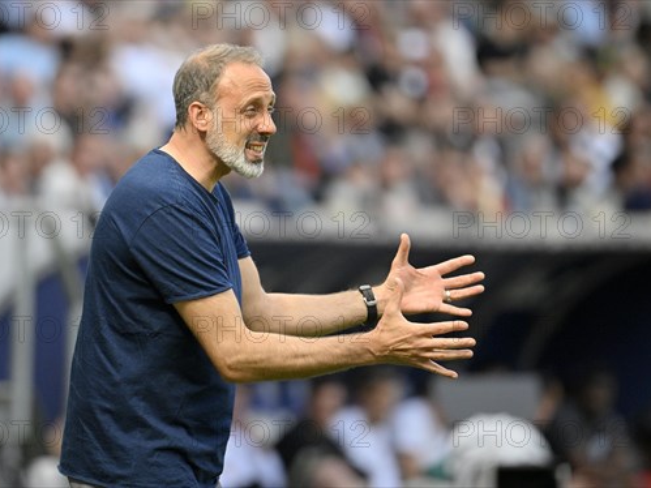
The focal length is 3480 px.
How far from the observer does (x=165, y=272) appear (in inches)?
409

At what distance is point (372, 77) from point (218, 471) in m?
20.0

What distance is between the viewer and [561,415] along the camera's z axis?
26.3 meters

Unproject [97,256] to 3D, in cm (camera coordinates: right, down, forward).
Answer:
(-70, 4, 1068)

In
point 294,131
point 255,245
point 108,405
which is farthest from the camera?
point 294,131

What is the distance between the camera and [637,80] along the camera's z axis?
36881 millimetres

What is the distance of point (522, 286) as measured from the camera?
28.3 meters

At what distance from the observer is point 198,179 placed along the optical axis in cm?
1088

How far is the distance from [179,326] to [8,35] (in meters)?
14.6

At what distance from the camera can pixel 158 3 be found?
2903cm

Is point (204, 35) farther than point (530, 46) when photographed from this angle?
No

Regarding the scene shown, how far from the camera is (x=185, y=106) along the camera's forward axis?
11031mm

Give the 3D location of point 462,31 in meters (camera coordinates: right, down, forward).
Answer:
(1.36, -2.10, 34.47)

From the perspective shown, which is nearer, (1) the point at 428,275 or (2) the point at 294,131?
(1) the point at 428,275

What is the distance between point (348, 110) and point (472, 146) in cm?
173

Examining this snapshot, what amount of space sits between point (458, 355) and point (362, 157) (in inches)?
668

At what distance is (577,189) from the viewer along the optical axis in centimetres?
3079

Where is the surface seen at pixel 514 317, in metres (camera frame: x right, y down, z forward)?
(1.60, 0.62, 29.35)

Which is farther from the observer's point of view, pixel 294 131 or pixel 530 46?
pixel 530 46

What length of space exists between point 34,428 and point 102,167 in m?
3.98

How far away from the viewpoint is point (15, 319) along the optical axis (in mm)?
19528

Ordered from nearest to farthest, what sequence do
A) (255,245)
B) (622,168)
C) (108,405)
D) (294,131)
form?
(108,405)
(255,245)
(294,131)
(622,168)

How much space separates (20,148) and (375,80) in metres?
8.80
